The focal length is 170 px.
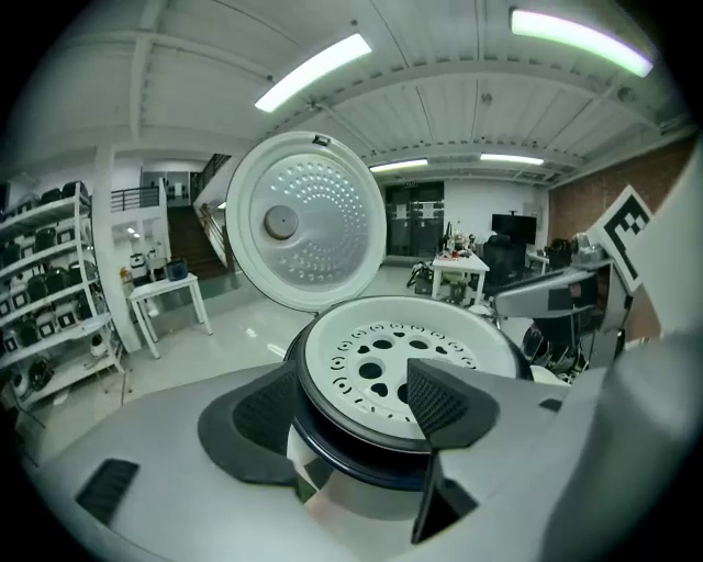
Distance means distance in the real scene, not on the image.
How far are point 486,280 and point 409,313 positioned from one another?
2.462 meters

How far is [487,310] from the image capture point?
4.325ft

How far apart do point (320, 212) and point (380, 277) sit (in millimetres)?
3782

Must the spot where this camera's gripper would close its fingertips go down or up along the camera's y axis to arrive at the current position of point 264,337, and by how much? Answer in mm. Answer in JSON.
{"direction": "down", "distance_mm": 615}

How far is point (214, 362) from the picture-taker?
126.9 cm

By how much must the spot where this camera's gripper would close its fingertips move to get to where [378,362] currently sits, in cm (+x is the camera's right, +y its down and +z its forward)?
(2.3, 4.4, 7.3)

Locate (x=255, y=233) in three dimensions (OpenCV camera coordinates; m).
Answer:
(-0.114, -0.056, 0.175)

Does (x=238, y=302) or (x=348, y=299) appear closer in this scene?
(x=348, y=299)

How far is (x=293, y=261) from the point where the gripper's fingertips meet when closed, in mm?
157

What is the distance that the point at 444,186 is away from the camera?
12.603 feet

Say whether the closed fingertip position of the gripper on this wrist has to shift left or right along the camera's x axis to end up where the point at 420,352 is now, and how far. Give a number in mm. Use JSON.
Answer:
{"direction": "right", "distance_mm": 59}

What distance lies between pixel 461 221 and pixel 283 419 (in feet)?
16.822

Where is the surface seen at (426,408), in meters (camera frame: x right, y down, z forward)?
(0.037, 0.064, 0.066)

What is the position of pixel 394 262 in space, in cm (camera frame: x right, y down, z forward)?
(128.3, -53.2, 490.2)

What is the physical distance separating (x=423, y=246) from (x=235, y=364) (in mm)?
4904

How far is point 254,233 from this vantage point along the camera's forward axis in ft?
0.570

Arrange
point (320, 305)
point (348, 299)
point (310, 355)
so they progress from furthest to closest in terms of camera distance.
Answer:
point (348, 299) > point (320, 305) > point (310, 355)

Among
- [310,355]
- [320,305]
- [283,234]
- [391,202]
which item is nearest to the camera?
[310,355]

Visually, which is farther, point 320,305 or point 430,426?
point 320,305

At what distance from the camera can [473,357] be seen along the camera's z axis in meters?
0.140

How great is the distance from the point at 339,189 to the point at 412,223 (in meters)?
4.895

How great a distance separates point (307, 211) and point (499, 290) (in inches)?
96.53

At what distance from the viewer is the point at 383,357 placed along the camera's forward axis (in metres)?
0.187

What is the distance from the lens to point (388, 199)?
4694mm

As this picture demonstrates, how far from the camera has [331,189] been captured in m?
0.238

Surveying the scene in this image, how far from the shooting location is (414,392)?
0.077 m
